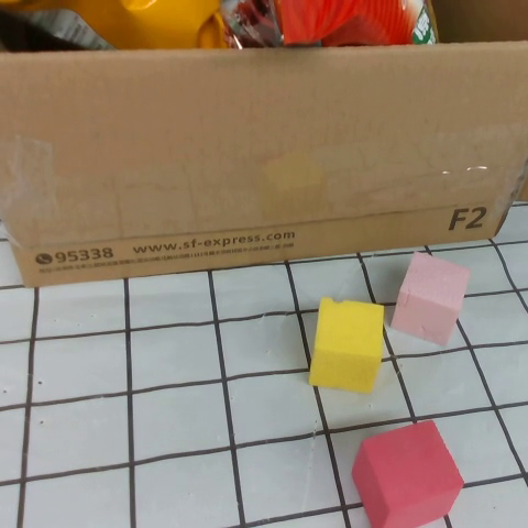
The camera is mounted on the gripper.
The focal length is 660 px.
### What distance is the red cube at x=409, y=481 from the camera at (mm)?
310 millimetres.

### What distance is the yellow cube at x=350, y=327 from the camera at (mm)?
368 millimetres.

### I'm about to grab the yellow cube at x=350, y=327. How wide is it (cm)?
3.7 centimetres.

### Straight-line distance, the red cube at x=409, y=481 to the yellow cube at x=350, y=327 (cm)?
9.3 centimetres.

